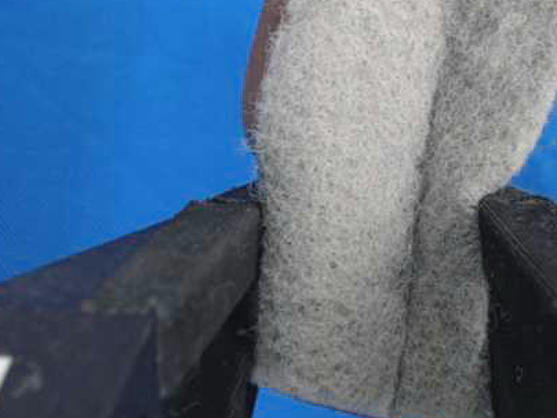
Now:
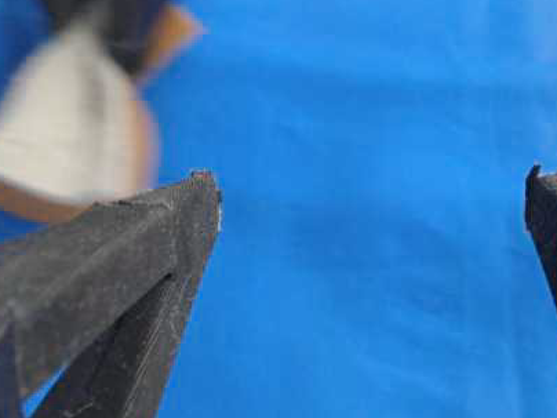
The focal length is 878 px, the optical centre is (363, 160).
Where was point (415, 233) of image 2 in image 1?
hidden
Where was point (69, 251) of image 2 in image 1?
on the gripper
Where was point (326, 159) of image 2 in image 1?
hidden
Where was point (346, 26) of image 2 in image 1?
hidden
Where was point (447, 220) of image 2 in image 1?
hidden
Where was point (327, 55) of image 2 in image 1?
hidden
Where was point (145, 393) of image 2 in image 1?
on the gripper
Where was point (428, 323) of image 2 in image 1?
hidden
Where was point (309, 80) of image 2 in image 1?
hidden
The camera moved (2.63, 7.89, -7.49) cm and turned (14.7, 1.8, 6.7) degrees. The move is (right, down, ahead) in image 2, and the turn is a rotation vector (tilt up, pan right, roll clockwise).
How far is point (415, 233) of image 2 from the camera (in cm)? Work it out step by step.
Match in image 1: hidden, so can't triangulate
Estimated depth ≈ 33.0 cm
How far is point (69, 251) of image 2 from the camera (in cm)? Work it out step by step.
Match in image 1: it moves with the camera, so can't triangulate
Estimated depth ≈ 11.5 cm
